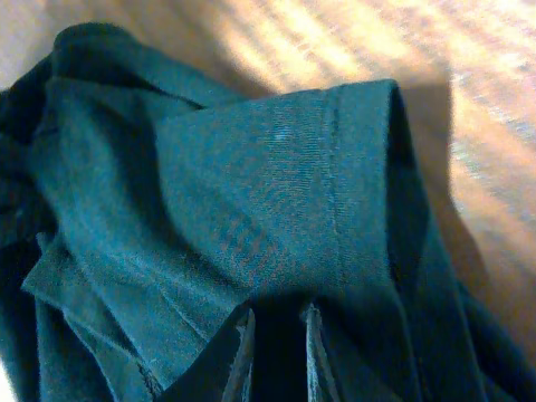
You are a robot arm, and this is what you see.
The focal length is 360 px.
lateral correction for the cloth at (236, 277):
left
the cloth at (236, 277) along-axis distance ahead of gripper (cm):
0.6
